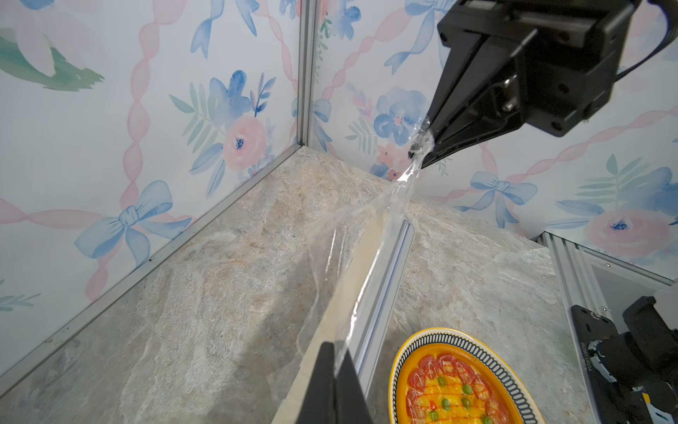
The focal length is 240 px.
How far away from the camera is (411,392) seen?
315mm

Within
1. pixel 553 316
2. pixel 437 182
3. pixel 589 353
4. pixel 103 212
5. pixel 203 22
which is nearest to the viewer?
pixel 103 212

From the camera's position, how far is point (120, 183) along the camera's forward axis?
34.8cm

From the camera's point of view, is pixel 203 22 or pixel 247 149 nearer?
pixel 203 22

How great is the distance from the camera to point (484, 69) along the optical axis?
0.467ft

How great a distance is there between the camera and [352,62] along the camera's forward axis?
606 millimetres

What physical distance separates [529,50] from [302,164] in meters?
0.58

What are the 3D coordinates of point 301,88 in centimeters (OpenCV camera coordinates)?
(-9.3, -34.2, 68.3)

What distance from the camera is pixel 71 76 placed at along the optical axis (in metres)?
0.26

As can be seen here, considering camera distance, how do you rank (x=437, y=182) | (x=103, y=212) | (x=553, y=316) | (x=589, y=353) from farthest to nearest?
(x=437, y=182) > (x=553, y=316) > (x=589, y=353) > (x=103, y=212)

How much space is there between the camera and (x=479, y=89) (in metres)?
0.15

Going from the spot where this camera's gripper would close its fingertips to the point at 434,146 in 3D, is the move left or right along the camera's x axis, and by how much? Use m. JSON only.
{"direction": "right", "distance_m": 0.076}

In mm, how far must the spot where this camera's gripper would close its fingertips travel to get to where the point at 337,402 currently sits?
31

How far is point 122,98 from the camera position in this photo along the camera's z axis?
31.4 centimetres

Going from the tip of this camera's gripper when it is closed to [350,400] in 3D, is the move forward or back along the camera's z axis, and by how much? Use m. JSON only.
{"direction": "back", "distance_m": 0.031}

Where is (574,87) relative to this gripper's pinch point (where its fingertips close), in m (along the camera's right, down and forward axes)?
(0.135, -0.118, 0.038)

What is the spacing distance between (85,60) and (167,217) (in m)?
0.24

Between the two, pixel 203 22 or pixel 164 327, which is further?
pixel 203 22

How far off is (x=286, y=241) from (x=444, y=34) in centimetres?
39.6

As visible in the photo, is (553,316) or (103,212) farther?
(553,316)

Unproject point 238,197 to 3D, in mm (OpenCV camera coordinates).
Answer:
(-224, -39, 555)

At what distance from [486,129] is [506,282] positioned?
1.461 feet

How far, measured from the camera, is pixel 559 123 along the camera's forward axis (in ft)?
0.49

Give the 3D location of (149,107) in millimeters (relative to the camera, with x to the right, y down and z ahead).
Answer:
(-272, -149, 349)

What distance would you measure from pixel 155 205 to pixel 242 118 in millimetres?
241

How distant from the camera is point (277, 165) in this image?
0.66 m

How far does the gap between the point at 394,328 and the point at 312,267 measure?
0.573ft
